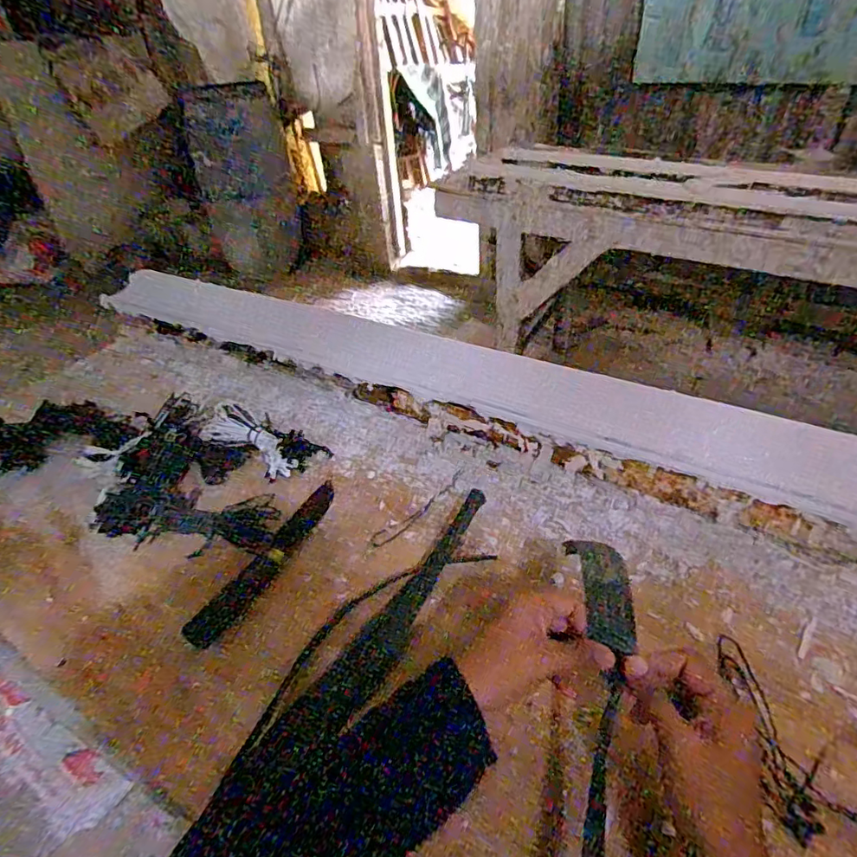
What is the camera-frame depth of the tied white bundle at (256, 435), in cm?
62.8
